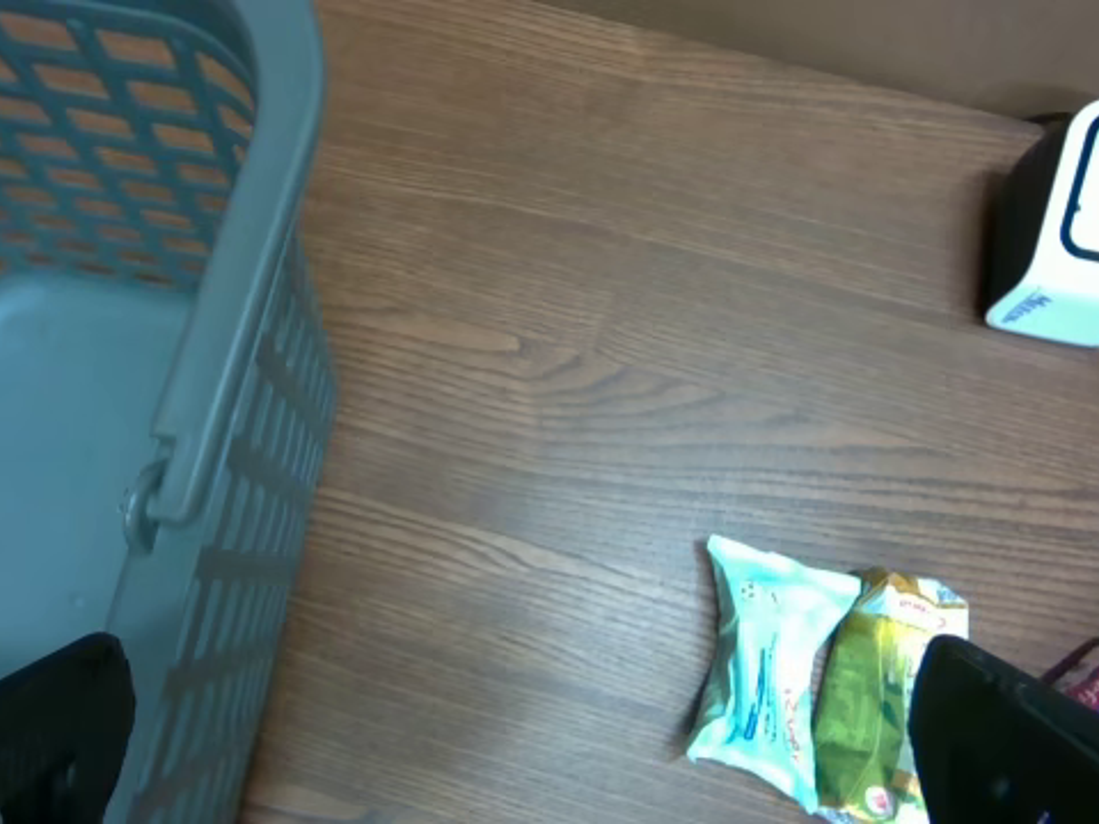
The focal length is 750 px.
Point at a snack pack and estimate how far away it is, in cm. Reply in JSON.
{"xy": [788, 598], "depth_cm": 41.5}
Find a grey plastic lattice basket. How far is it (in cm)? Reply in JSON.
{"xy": [56, 374], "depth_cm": 45.5}
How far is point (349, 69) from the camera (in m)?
0.525
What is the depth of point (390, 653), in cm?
42.8
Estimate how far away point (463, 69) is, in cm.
52.6
